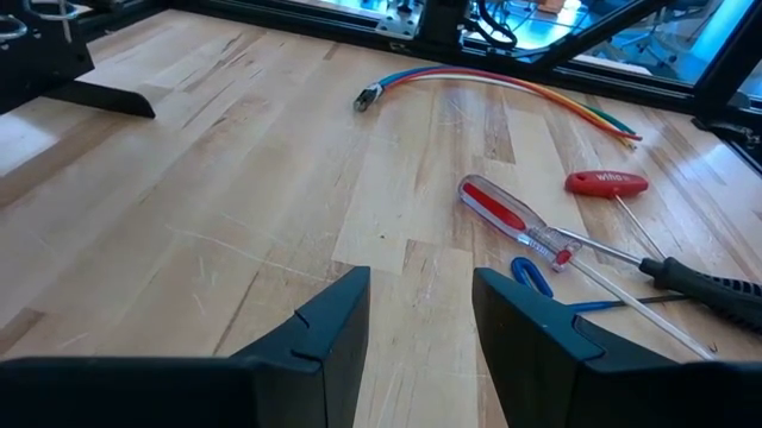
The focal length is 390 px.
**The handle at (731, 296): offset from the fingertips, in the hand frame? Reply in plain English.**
Getting the fingertips onto the handle at (731, 296) requires moving 21.1 cm to the right, 7.4 cm down and 11.6 cm forward.

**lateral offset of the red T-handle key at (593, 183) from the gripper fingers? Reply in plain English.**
The horizontal offset in the image from the tool tip to the red T-handle key at (593, 183) is 17.8 cm to the right.

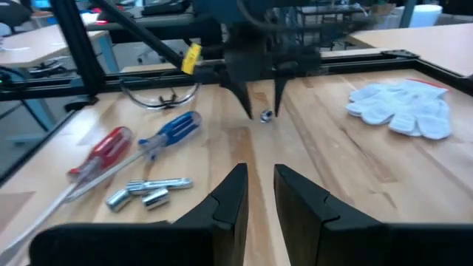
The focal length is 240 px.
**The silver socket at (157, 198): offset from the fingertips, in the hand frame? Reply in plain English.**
Getting the fingertips onto the silver socket at (157, 198) requires moving 9.8 cm to the left, 9.6 cm down and 11.6 cm forward.

